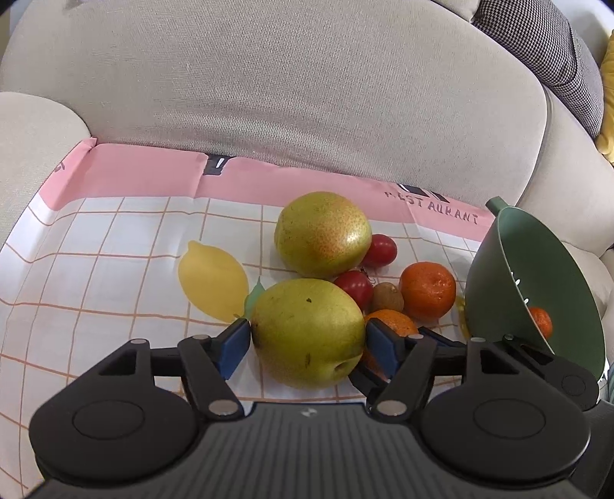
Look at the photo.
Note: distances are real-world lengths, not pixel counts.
distance from the spot at 125,244 to the spot at 463,299 is roughly 30.0 centimetres
The camera is separated from the spot at 538,222 by 24.1 centimetres.
Of the spot at 125,244 and the spot at 196,215, nearest the camera position is the spot at 125,244.
The distance between the camera and the spot at 360,32 comes out to 26.0 centimetres.
Between the spot at 196,215 and the spot at 246,217, the distance is 4.3 centimetres.
The camera is separated from the spot at 147,59 by 23.6 centimetres.
